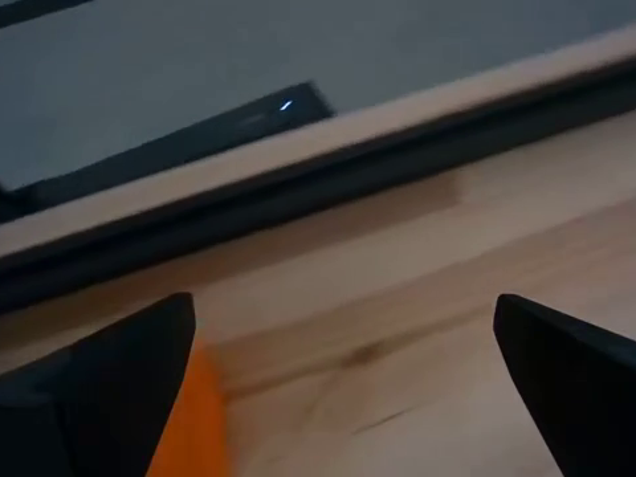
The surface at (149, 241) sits 18.9 cm from the camera.
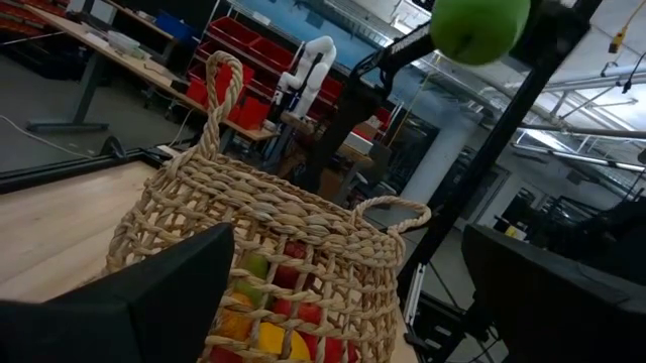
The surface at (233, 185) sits 26.6 cm from the camera.
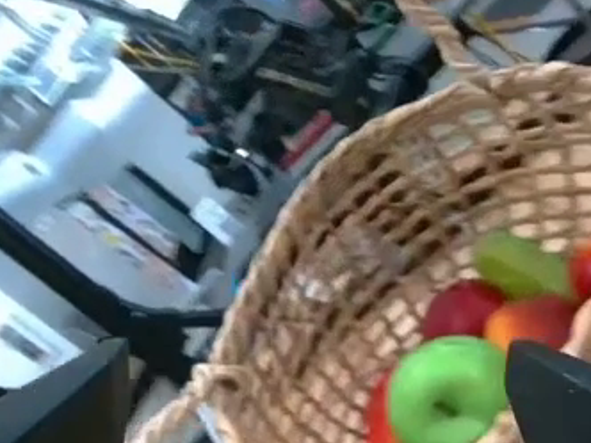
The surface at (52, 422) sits 7.0 cm from the camera.
